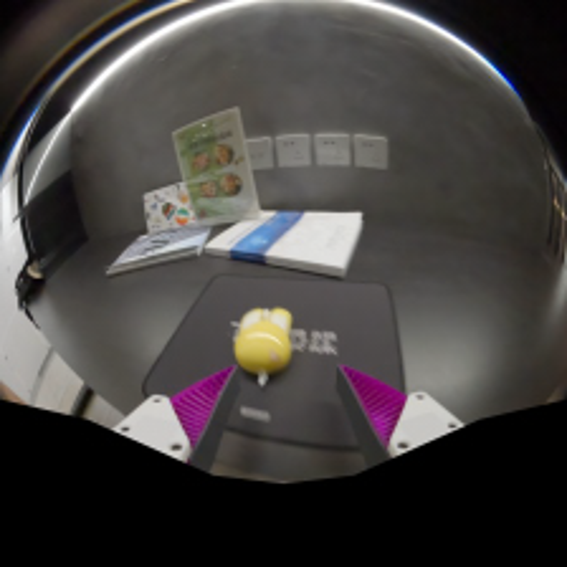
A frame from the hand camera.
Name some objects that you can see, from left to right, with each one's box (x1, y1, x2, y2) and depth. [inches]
white book: [106, 228, 210, 276], 21.1 in
black mouse pad: [144, 276, 405, 448], 11.1 in
white patterned card: [144, 182, 195, 233], 25.1 in
white book: [205, 213, 362, 278], 16.3 in
yellow plush toy: [235, 309, 291, 387], 8.5 in
white wall socket: [248, 137, 273, 170], 20.8 in
white wall socket: [276, 134, 311, 167], 20.2 in
white wall socket: [314, 134, 352, 167], 19.4 in
white wall socket: [354, 134, 387, 170], 18.5 in

